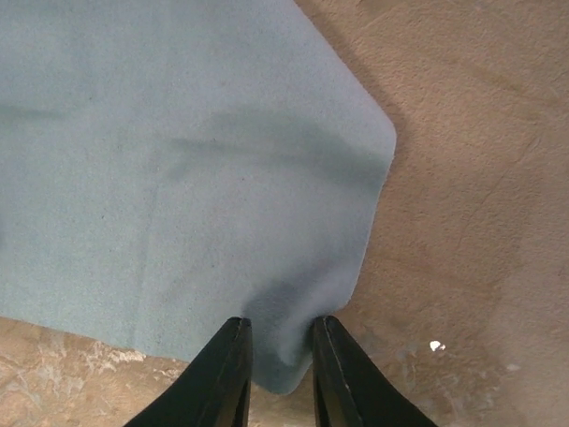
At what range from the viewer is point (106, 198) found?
98mm

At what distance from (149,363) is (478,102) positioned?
10.9 centimetres

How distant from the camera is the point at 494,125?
8.3 cm

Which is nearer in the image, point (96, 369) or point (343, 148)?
point (343, 148)

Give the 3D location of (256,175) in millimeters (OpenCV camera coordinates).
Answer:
(-7, -9, 92)

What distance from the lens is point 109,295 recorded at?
0.102m

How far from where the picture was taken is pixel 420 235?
8.9 centimetres

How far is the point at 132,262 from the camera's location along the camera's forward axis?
0.100 meters

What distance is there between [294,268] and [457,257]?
40mm

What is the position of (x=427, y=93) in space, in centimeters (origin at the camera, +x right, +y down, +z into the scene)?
(3.3, -2.8, 8.4)

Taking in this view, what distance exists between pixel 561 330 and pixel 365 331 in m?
0.047

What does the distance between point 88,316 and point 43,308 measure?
0.56 inches

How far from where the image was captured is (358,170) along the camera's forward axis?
0.087m

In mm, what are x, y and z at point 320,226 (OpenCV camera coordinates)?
(9, 3, 91)

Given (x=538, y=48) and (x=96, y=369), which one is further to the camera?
(x=96, y=369)

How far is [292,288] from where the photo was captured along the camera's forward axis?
9.4cm

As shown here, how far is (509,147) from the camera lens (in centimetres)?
8.4

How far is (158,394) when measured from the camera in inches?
4.14

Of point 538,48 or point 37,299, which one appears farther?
point 37,299

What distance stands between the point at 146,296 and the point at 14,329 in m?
0.045

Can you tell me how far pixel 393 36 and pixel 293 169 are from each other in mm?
38
